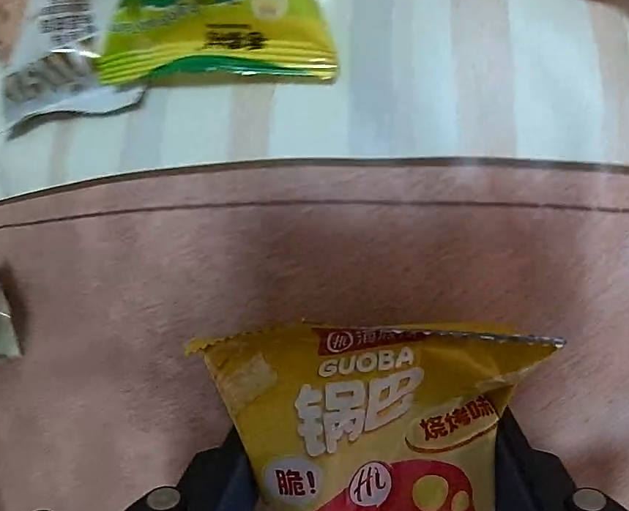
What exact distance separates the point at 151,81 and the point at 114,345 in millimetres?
81

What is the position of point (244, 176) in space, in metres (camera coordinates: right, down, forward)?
(-0.019, -0.021, 0.119)

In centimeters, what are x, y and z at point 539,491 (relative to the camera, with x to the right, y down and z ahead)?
(4.3, 4.6, 7.2)

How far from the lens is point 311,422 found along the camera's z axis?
93 millimetres

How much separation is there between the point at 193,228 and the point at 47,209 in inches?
2.54

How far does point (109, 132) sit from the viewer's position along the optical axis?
0.433 feet

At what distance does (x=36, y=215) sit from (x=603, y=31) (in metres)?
0.191

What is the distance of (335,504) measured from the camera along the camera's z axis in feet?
0.292

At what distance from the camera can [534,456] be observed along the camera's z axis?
0.268 ft

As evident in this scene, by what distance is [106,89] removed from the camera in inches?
5.11

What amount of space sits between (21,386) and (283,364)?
0.410 feet

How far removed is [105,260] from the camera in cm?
12.9

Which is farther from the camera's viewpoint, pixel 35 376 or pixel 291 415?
pixel 35 376

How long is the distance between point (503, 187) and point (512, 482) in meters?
0.070

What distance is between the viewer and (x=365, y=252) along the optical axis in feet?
0.368

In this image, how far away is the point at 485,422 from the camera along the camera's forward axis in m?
0.090

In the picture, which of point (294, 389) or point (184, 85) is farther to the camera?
point (184, 85)

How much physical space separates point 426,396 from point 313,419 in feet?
0.082

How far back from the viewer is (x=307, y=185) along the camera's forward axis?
11.5 cm

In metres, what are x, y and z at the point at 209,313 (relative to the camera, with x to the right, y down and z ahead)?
(-0.029, 0.015, 0.121)

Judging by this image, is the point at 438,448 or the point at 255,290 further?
the point at 255,290
